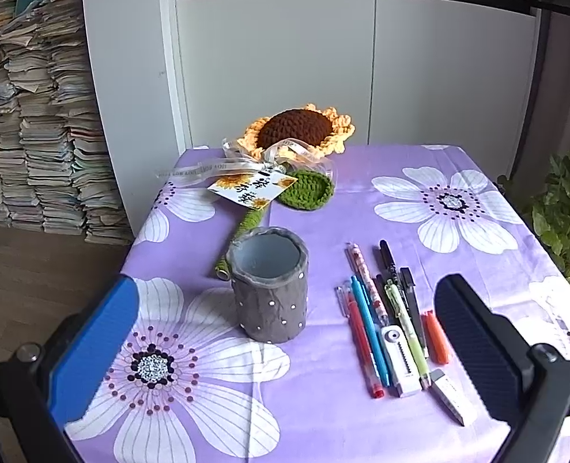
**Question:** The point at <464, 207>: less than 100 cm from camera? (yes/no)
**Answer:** yes

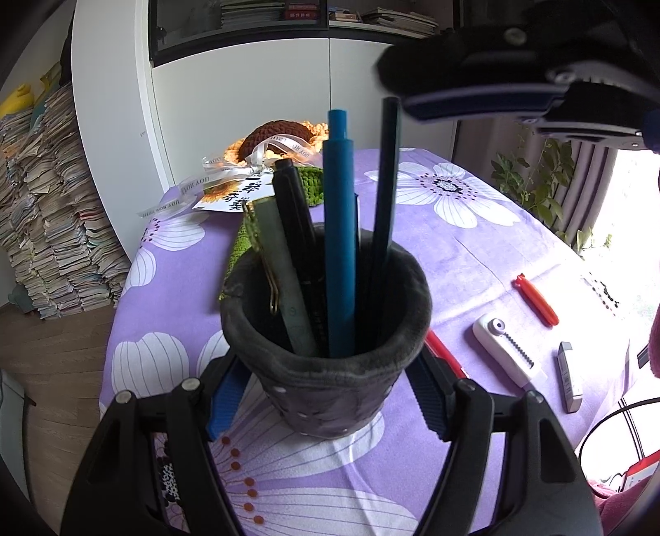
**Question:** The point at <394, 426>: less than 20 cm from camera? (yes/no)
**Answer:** yes

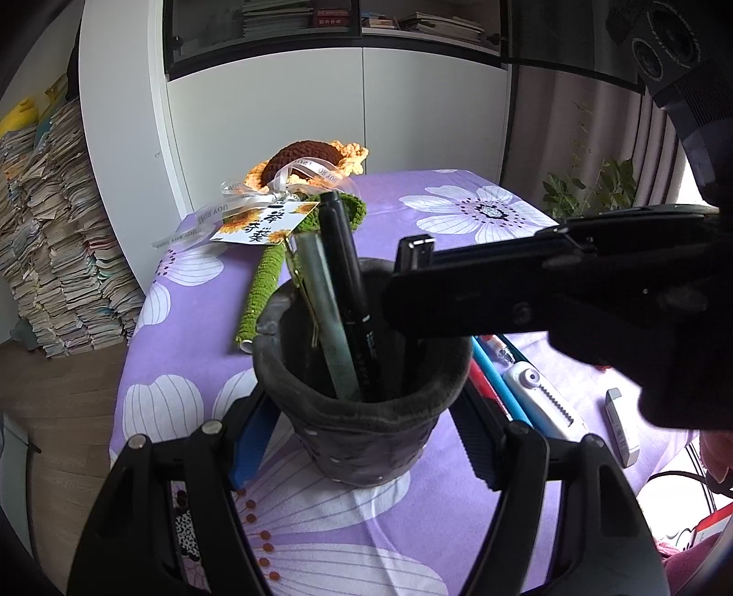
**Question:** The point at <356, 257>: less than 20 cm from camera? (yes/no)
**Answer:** yes

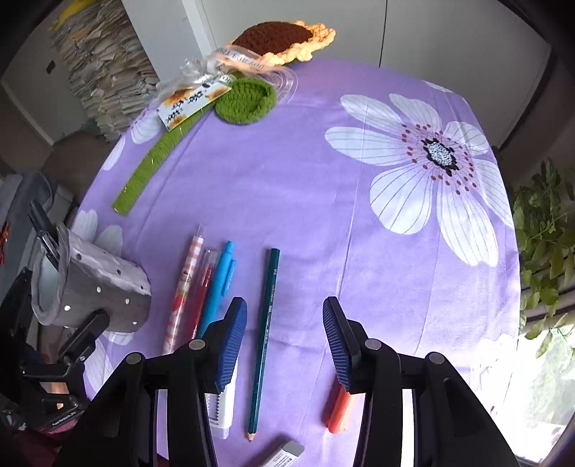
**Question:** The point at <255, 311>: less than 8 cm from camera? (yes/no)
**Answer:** no

